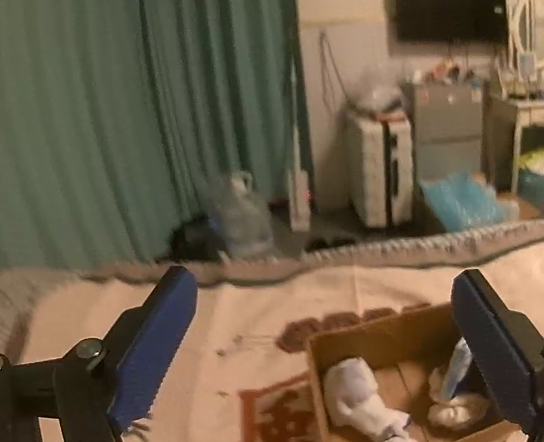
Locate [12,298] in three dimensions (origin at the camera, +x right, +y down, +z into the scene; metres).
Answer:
(-0.608, 0.199, 0.707)

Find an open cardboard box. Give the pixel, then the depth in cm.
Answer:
(343, 342), 44.2 cm

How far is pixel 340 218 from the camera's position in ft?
7.326

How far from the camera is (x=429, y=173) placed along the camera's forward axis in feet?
5.921

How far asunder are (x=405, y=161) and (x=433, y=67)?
0.650m

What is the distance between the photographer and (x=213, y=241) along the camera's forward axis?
2.051 m

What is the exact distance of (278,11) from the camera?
1.915 m

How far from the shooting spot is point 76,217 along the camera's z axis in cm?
130.2

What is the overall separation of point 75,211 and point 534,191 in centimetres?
227.7

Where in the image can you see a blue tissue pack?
(458,366)

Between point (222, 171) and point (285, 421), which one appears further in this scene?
point (222, 171)

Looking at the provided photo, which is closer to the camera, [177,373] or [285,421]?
[285,421]

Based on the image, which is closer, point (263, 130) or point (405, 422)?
point (405, 422)

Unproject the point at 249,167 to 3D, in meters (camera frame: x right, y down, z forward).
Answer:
(-0.143, -0.330, 2.311)

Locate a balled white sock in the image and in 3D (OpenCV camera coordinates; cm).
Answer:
(455, 412), at (20.9, 23.9, 37.1)

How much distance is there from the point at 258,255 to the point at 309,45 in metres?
1.192

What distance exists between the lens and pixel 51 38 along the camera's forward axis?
1091 mm

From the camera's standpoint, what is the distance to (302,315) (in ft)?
2.004

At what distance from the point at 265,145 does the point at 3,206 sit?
5.309ft

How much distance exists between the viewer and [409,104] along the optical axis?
170.4cm
